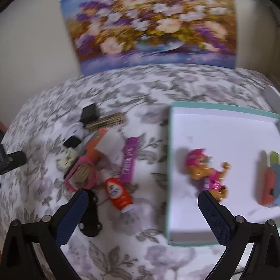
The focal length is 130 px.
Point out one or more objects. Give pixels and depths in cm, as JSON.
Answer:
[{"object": "toy dog", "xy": [206, 172], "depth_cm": 14.7}, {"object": "teal-rimmed tray", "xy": [234, 107], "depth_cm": 20.4}, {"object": "red tube", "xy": [118, 194], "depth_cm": 16.5}, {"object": "flowered blanket", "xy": [131, 247], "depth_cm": 13.4}]

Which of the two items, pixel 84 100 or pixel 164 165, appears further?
pixel 84 100

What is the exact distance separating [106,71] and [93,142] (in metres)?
0.335

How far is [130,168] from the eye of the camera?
194 millimetres

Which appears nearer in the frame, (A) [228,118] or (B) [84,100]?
(A) [228,118]

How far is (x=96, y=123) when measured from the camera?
0.822ft

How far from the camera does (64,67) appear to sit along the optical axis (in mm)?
464

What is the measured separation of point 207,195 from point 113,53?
478 millimetres

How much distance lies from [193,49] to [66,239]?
1.647ft

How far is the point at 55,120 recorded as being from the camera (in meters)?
0.330

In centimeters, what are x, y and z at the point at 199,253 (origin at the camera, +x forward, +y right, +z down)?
(11.2, 7.8, 14.6)

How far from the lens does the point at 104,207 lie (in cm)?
17.4

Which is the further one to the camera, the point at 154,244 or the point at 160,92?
the point at 160,92

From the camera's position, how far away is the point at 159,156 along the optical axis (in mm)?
206

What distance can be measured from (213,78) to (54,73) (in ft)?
2.131

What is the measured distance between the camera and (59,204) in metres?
0.185

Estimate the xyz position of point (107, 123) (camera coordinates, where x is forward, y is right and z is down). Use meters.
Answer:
(0.254, -0.063, -0.032)

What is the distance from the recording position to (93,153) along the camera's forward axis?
0.211m
